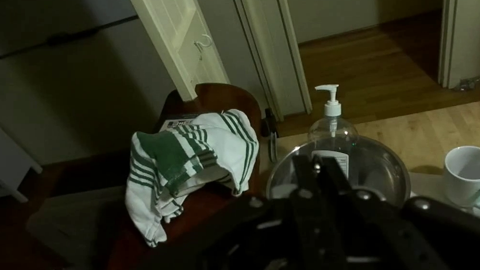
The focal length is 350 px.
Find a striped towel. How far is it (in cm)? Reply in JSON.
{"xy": [225, 148], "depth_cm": 62.4}
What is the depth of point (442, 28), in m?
2.05
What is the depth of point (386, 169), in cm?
64.4
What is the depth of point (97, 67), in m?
2.24
